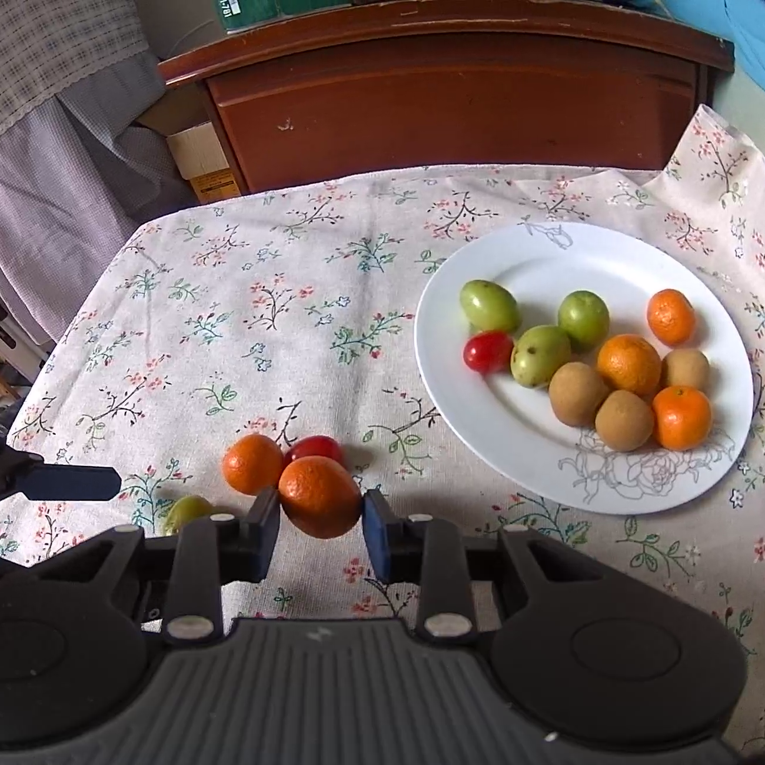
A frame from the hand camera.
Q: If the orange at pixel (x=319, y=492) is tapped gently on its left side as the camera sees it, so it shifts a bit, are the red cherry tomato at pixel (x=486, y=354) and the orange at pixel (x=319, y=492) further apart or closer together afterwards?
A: Closer together.
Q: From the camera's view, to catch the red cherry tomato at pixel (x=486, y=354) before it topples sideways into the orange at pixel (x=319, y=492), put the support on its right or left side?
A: Left.
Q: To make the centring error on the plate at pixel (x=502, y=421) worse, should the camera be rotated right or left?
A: Left.
